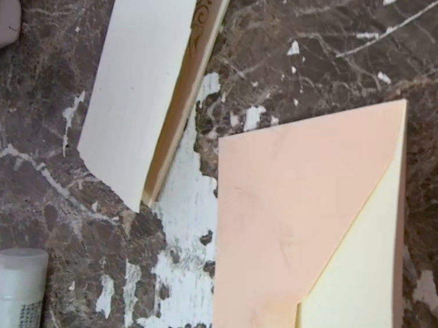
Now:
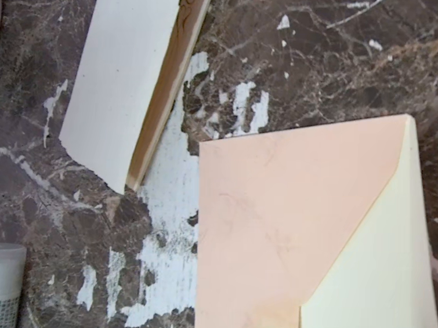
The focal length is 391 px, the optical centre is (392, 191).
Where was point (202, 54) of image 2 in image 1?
[214, 75]
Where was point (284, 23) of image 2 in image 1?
[294, 49]
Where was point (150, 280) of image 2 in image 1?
[164, 294]
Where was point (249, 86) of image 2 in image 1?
[260, 110]
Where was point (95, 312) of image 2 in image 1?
[113, 320]
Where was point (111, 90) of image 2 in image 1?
[126, 107]
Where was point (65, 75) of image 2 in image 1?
[82, 86]
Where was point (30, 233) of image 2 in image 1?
[51, 239]
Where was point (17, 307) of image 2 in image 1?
[40, 310]
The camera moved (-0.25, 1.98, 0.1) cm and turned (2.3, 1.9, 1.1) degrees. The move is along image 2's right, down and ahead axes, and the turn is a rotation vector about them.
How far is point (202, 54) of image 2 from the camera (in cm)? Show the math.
Match in image 1: (214, 75)
Lens distortion: small, but non-square pixels can throw off triangulation
Depth by eye ~ 20.4 cm
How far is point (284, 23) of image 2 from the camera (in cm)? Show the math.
Match in image 1: (294, 49)
Lens distortion: small, but non-square pixels can throw off triangulation
Depth by eye ~ 18.3 cm
